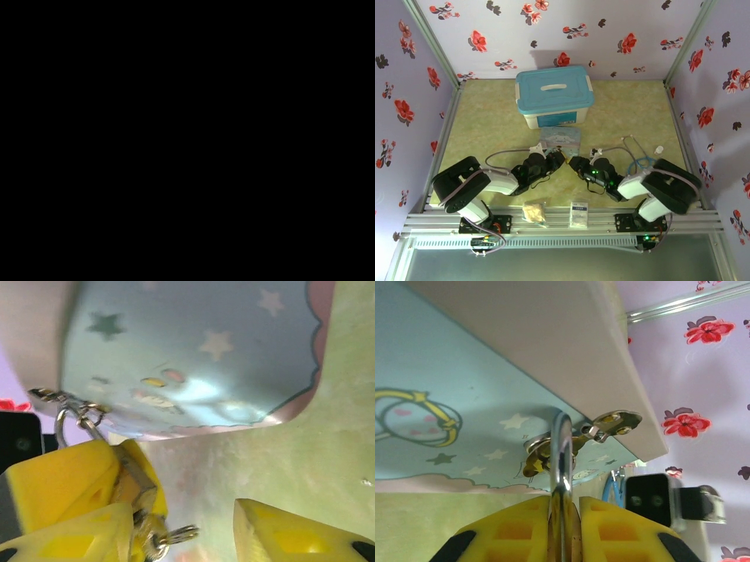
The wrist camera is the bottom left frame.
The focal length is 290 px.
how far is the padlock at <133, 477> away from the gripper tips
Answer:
0.9 in
